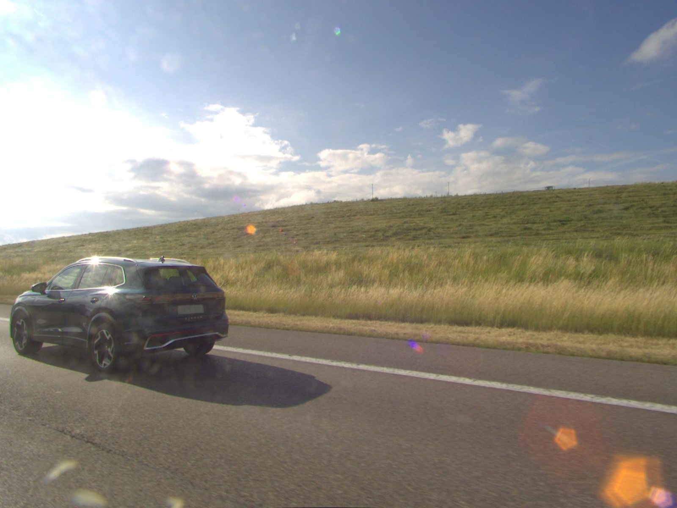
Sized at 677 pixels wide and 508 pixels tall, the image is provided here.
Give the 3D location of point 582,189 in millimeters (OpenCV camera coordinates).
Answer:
(38461, -9861, 67117)

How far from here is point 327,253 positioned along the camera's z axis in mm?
35152

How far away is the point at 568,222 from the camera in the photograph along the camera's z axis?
36926 mm

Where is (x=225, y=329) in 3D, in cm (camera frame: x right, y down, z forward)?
(-172, 110, 621)

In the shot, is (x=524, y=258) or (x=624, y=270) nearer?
(x=624, y=270)

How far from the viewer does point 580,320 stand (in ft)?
33.9

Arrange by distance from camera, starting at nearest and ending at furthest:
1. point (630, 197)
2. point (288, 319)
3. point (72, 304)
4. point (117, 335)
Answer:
point (117, 335)
point (72, 304)
point (288, 319)
point (630, 197)

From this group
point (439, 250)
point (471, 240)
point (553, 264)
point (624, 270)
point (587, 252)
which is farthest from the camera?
point (471, 240)

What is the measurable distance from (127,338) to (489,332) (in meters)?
8.16

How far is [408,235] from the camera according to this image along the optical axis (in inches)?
1599

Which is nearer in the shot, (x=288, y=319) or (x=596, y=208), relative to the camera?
(x=288, y=319)

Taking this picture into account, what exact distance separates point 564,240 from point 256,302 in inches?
957

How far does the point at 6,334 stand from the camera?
9.39 m

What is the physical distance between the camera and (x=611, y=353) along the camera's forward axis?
7421 mm

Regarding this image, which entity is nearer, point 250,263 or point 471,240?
point 250,263

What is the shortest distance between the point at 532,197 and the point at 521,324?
2301 inches

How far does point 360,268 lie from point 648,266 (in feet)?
44.0

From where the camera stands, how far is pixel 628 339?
924cm

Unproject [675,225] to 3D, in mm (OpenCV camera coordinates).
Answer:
(23871, -1923, 30278)

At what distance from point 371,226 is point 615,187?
3852 centimetres

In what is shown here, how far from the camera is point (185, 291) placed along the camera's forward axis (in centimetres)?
570

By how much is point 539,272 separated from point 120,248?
185ft

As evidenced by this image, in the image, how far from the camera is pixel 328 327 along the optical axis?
10829mm
